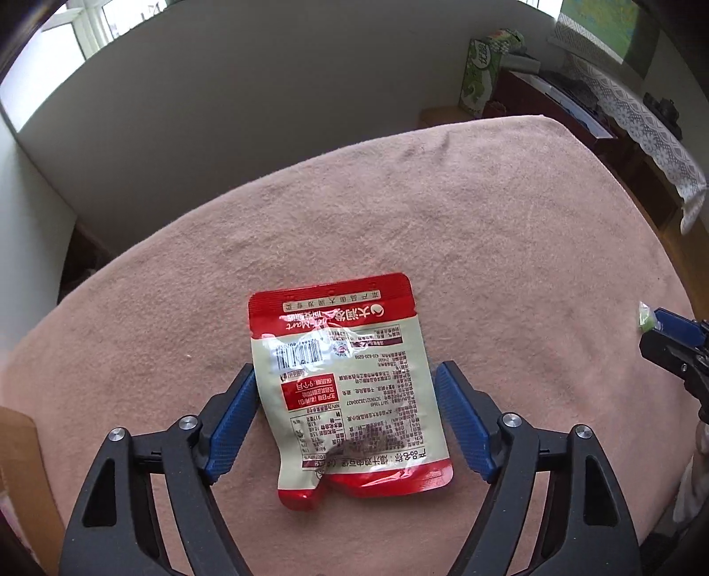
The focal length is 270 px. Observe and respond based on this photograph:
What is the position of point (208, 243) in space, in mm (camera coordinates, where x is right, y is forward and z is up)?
(-88, 153, 32)

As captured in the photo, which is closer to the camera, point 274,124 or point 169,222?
point 274,124

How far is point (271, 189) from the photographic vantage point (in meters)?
0.167

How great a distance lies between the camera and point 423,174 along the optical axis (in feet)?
0.548

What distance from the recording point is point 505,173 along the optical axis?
0.167 m

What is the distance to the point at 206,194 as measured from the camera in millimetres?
599

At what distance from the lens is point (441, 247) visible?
143 mm

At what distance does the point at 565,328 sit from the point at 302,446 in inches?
5.84

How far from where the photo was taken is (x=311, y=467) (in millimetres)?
92

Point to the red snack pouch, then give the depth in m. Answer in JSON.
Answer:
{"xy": [349, 390], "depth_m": 0.102}

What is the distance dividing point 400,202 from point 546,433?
14.1 cm

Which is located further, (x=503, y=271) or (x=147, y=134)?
(x=147, y=134)

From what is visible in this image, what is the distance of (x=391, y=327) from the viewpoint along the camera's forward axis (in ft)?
0.377

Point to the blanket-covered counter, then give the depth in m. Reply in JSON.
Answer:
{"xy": [443, 221], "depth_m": 0.150}

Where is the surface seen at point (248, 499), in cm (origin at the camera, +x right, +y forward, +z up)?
(-4.7, 9.4, -9.5)

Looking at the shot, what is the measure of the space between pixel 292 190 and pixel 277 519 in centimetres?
18.6

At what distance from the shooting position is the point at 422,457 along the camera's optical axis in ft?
0.307

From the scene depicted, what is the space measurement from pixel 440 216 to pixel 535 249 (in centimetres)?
6.5

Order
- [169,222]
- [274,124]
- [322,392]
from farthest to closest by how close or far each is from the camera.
[169,222] → [274,124] → [322,392]
